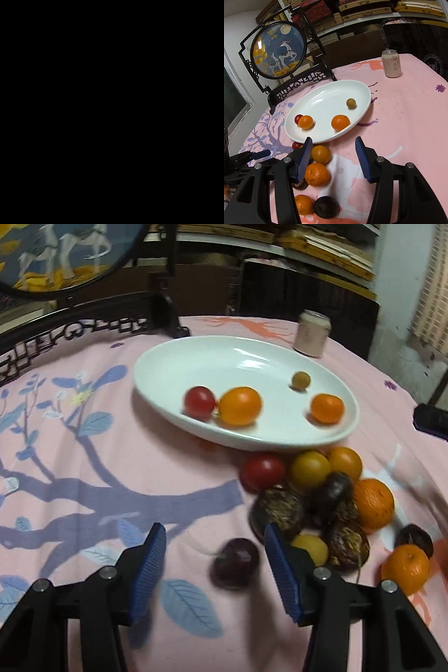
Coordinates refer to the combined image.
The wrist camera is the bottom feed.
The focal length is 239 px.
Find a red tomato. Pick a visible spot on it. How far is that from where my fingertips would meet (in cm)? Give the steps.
Where the fingertips would meet: pixel (213, 529), depth ≈ 13.1 cm
Red tomato: pixel (200, 402), depth ≈ 19.9 cm
Forward = object depth - fingertip depth = 19.9 - 13.1 = 6.8 cm
Right of the fingertips ≈ -1.2 cm
Down from the fingertips ≈ -9.0 cm
Straight-line distance = sqrt(forward^2 + right^2 + down^2) = sqrt(6.8^2 + (-1.2)^2 + (-9.0)^2) = 11.3 cm
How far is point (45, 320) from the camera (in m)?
0.248
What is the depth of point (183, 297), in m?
0.888
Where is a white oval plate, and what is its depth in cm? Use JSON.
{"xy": [241, 362], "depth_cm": 32.2}
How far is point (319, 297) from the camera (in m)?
0.925
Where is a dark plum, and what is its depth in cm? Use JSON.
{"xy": [234, 566], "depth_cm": 11.9}
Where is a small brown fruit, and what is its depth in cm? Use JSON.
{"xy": [301, 380], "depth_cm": 27.6}
